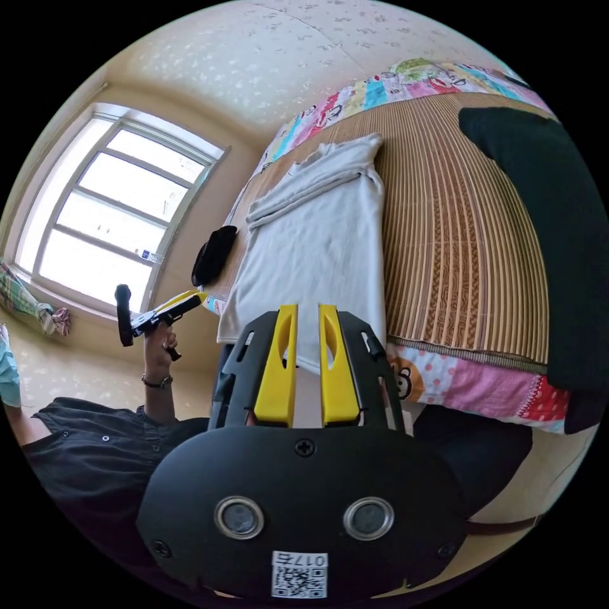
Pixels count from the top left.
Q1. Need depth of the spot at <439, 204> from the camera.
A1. around 19.1 cm

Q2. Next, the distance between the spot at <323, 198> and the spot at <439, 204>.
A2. around 24.8 cm

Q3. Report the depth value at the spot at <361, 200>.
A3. around 27.9 cm

